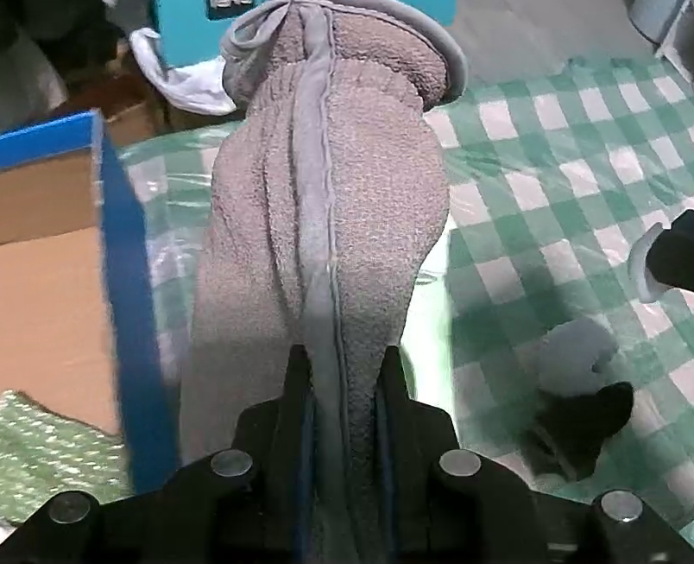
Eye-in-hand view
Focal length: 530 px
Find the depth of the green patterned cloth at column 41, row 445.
26.7 centimetres

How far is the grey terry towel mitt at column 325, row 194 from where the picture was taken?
12.3 centimetres

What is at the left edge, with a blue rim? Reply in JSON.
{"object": "open box"}

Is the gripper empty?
No, it's holding fabric.

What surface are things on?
A green and white checked tablecloth.

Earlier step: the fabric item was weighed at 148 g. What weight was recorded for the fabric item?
148 g

